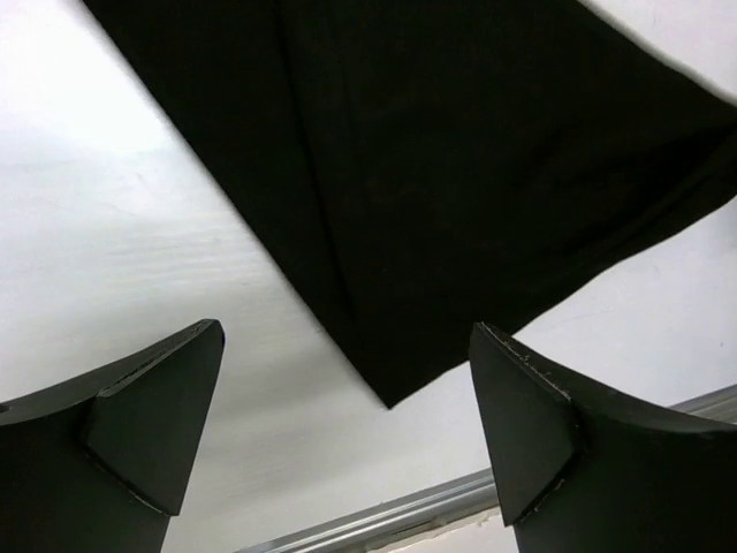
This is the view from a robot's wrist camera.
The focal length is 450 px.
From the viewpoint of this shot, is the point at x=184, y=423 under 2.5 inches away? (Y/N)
N
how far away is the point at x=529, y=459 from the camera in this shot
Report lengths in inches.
3.8 inches
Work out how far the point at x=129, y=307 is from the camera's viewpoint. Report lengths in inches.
8.1 inches
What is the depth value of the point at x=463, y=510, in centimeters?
30.1 centimeters
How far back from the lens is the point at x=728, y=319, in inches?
13.6 inches
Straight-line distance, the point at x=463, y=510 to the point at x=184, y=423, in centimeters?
24.4 centimeters
